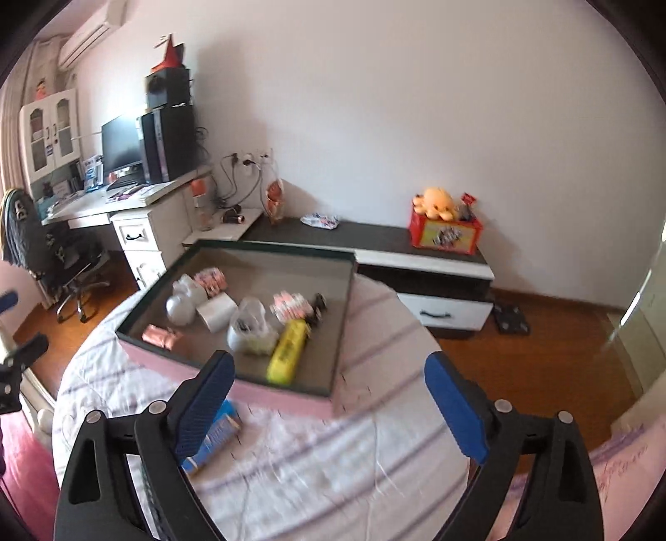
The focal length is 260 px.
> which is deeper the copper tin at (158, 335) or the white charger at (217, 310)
white charger
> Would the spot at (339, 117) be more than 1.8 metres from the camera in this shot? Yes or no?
no
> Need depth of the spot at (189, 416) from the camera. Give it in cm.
6.6
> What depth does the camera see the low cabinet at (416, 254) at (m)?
1.101
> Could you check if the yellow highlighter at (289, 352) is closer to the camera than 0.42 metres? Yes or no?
yes
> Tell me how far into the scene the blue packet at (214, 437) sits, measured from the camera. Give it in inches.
7.8
